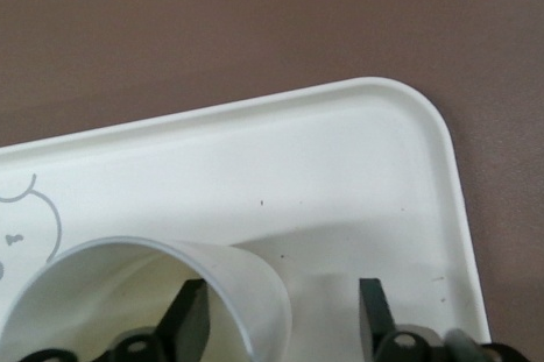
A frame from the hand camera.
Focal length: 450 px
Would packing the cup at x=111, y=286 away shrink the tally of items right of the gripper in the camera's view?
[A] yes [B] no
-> B
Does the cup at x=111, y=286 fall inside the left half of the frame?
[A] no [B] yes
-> B
